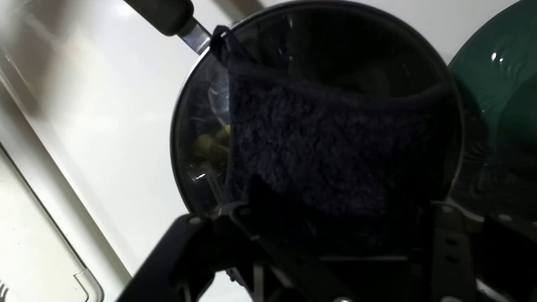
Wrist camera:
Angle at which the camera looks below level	68°
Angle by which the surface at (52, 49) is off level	0°
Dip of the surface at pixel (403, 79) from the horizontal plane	10°
